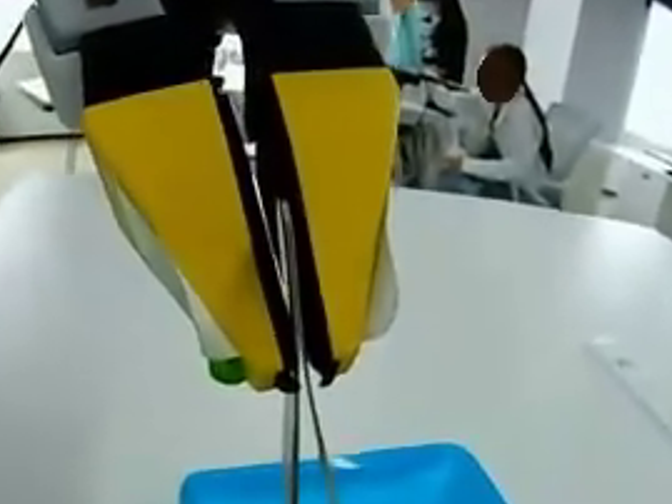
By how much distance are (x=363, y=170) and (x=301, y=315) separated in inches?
0.91

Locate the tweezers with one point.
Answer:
[301,437]

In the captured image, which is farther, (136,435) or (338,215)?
(136,435)

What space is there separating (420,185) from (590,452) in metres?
2.06

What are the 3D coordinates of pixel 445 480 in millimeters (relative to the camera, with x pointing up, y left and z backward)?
(-98, -49, -210)

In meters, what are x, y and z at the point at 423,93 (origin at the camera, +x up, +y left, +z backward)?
(0.736, -0.395, -2.329)

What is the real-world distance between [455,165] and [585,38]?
92.47 inches

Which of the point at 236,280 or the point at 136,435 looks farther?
the point at 136,435

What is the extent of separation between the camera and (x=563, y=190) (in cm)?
215.7

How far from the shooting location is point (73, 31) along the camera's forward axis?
3.29 inches

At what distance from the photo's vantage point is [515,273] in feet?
1.89

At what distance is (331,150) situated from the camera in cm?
7.8

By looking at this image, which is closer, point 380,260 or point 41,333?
point 380,260

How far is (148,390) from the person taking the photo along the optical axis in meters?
0.29

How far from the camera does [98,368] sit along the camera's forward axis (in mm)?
306

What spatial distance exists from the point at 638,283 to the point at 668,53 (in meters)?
4.58

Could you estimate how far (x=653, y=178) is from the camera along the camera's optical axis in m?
2.65

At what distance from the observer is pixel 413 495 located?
8.33 inches
